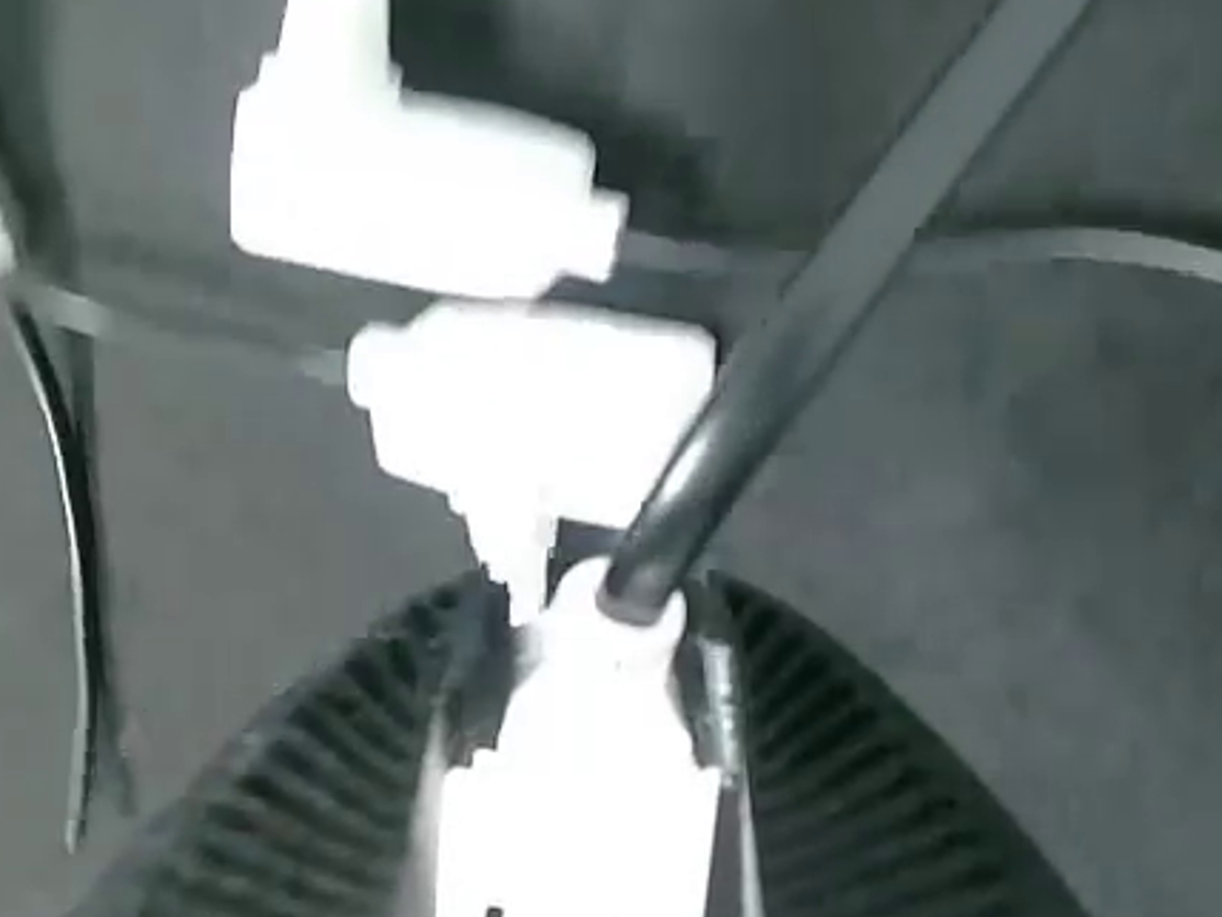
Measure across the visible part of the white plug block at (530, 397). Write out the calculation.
Physical size ≈ 4.3 cm
Opposite edges: (428, 489), (626, 313)
Size in pixels = √((626 - 428)² + (489 - 313)²) = 265 px
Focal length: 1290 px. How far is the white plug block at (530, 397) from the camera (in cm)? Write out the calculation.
Distance = focal length × physical size / size in pixels = 1290 × 4.3 / 265 = 20.9 cm
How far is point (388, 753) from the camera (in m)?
0.103
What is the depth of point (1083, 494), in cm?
20.6
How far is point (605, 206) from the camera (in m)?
0.191
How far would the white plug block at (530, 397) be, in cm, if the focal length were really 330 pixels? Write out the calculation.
Distance = focal length × physical size / size in pixels = 330 × 4.3 / 265 = 5.4 cm
